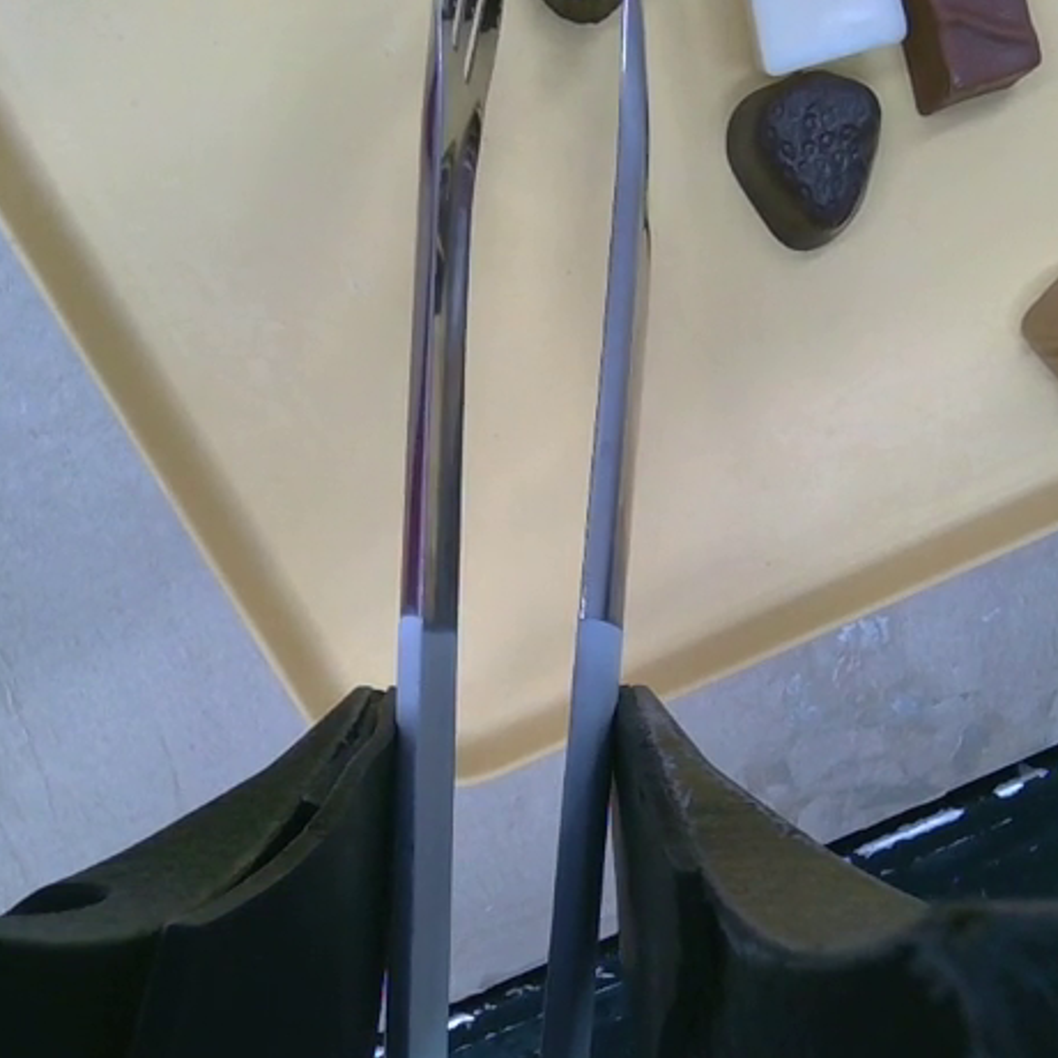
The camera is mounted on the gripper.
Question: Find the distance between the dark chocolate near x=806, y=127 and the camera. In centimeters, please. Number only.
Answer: 18.7

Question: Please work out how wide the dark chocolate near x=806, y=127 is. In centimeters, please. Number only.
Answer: 2.8

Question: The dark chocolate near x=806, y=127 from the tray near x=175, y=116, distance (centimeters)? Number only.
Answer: 12.5

